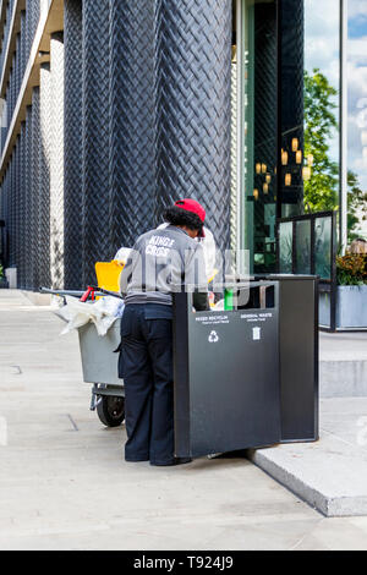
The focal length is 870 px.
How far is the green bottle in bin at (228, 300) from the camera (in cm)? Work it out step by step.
Opposite edges: (228, 289), (228, 310)
Physical span ~ 14.7 cm
Apparent span = 310 - 289 = 21 px
Depth = focal length * physical span / apparent span = 870 * 14.7 / 21 = 609.0 cm
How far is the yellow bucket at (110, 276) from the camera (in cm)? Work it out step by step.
Opposite edges: (113, 260), (114, 293)
Physical span ~ 26.9 cm
Apparent span = sqrt((114 - 113)**2 + (293 - 260)**2) = 33 px
Depth = focal length * physical span / apparent span = 870 * 26.9 / 33 = 709.2 cm
